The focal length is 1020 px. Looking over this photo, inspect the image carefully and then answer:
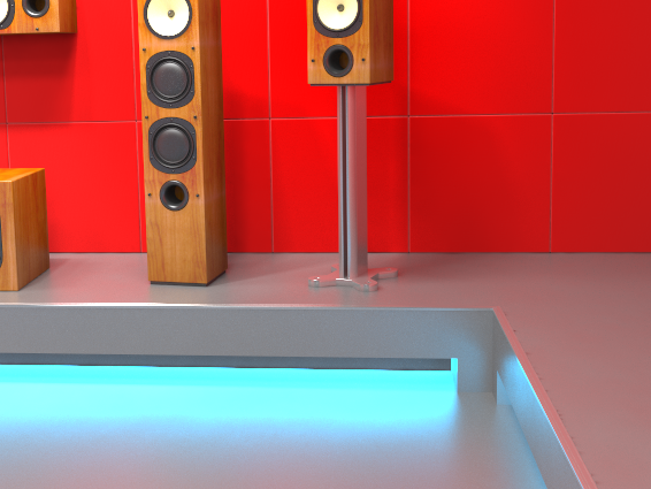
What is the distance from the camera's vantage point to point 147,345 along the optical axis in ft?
10.1

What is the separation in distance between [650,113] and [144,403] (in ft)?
6.63

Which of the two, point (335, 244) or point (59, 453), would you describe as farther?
point (335, 244)

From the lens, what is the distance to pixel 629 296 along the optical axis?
10.3 ft

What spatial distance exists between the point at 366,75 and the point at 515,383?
1050 mm

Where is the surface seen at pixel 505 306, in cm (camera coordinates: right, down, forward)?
(52, 18, 303)

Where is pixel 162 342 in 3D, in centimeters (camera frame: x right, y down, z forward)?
(-49, 29, 306)

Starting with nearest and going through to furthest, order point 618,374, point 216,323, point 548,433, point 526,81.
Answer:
point 548,433, point 618,374, point 216,323, point 526,81

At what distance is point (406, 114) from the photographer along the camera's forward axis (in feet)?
12.1

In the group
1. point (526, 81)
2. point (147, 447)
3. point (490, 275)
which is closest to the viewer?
point (147, 447)

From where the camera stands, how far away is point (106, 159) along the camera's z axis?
3.76 m

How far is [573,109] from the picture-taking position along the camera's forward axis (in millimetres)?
3668

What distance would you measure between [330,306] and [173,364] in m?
0.60

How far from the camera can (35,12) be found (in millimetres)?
3439

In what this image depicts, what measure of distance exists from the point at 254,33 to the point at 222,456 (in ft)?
5.51

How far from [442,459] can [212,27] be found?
154 cm

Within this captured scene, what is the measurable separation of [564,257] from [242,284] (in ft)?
3.86

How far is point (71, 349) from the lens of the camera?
3.07 m

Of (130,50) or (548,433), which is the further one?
(130,50)

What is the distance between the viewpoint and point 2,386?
3086 millimetres

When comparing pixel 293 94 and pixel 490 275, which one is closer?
pixel 490 275

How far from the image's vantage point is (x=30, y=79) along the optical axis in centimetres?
371

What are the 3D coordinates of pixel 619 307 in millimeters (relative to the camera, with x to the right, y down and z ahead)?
(829, 176, 3012)
